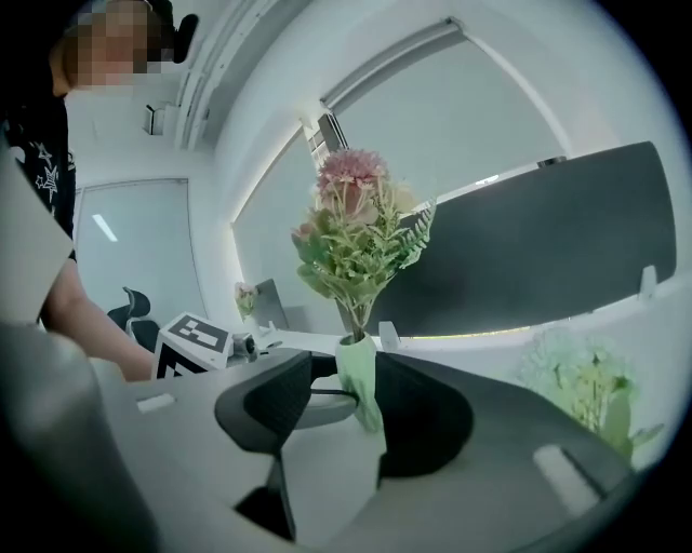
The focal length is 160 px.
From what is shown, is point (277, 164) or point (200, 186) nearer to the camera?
point (277, 164)

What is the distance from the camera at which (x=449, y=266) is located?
243mm

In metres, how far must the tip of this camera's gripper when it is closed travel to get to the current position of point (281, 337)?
0.621

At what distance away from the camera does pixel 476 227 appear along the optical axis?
0.203 m

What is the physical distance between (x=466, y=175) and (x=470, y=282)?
1.210 ft

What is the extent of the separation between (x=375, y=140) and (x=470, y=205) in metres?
0.503

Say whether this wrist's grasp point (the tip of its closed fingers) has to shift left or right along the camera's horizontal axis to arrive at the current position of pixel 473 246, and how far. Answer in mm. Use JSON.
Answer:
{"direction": "right", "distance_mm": 208}

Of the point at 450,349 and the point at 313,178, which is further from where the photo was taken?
the point at 313,178

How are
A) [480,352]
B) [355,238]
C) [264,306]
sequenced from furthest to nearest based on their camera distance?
[264,306]
[480,352]
[355,238]

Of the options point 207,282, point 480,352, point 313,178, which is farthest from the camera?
point 207,282

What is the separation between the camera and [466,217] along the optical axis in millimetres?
209

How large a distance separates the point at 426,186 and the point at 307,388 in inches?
22.76

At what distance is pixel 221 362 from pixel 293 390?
3.13 inches

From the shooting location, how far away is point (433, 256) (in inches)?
10.11

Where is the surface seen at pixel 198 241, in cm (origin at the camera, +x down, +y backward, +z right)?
(-29.5, -119.9, -133.7)

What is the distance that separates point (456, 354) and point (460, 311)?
0.076m

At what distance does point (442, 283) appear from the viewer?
256 millimetres

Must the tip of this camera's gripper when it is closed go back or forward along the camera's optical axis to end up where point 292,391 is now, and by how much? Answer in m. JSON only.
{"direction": "back", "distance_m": 0.033}

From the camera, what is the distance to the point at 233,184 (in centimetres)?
93.7

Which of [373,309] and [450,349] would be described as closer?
[450,349]

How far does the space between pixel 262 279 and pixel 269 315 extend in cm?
48.7

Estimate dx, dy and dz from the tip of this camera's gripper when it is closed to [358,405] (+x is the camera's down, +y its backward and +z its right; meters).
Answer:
(0.083, -0.034, 0.022)

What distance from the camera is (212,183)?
1.319 m

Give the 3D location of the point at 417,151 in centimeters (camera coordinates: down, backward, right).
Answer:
(-39.8, -43.3, 24.3)

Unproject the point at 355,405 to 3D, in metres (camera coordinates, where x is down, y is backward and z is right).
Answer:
(0.123, -0.127, 0.011)

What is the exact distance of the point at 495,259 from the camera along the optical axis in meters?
0.194

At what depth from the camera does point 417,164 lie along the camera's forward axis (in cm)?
44.6
